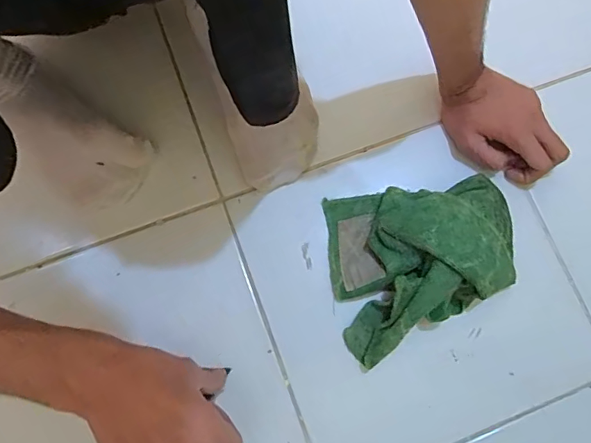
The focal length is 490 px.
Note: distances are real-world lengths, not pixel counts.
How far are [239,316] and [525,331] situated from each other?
0.279 metres

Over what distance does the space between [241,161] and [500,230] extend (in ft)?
0.867

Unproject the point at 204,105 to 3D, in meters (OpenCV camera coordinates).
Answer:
(-0.096, -0.124, 0.531)

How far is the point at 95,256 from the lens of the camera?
49.2 cm

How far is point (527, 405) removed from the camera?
44.6cm

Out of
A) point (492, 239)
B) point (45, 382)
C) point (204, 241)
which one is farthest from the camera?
point (204, 241)

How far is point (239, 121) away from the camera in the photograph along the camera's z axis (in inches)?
19.71

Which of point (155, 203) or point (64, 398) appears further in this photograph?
point (155, 203)

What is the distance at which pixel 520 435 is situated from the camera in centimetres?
44.2

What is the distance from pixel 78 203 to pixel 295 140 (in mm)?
216

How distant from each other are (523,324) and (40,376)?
409 millimetres

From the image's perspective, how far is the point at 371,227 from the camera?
0.477 metres

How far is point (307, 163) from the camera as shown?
501mm

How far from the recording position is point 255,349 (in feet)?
1.551

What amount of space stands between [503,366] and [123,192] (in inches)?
15.77

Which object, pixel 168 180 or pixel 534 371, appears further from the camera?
pixel 168 180

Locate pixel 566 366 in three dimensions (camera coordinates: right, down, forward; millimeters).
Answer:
(258, 138, 450)

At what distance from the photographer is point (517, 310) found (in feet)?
1.539

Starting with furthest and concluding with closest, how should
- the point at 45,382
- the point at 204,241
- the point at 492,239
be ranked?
the point at 204,241, the point at 492,239, the point at 45,382

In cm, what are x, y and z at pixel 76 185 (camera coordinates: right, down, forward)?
(-20.6, -3.5, 47.8)

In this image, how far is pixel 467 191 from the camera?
459 millimetres

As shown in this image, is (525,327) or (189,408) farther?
(525,327)

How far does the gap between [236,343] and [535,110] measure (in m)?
0.376
